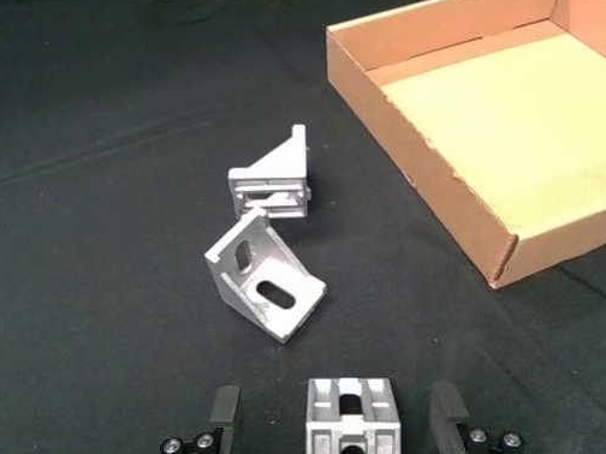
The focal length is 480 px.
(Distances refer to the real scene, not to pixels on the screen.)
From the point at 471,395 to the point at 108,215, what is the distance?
21.8 cm

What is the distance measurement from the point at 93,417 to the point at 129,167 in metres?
0.158

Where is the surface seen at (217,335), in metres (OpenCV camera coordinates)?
(-0.041, 0.053, 0.227)

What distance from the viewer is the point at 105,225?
274 mm

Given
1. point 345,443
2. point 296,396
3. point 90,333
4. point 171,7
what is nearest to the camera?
point 345,443

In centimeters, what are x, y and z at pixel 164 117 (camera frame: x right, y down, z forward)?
(-9.8, -7.8, 33.4)

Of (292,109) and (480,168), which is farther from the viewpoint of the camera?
(292,109)

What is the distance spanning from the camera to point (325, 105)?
13.14 inches

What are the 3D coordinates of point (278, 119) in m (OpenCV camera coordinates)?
(-0.017, -0.074, 0.327)

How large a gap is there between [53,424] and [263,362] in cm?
9.6

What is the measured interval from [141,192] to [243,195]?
7.7cm

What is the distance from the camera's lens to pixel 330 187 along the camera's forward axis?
0.930ft

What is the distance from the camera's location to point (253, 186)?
24.8 centimetres

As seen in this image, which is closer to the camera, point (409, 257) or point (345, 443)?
point (345, 443)

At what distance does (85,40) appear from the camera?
405 mm

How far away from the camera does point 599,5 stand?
1.133 ft

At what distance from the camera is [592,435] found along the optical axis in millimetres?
191

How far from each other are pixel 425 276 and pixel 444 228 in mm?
34

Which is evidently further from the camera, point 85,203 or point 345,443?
point 85,203

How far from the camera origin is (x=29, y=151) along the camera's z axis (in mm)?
318

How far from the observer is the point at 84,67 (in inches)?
14.90

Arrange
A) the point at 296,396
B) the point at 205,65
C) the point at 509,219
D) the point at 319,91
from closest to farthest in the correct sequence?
the point at 296,396 < the point at 509,219 < the point at 319,91 < the point at 205,65

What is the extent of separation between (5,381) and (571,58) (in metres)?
0.418
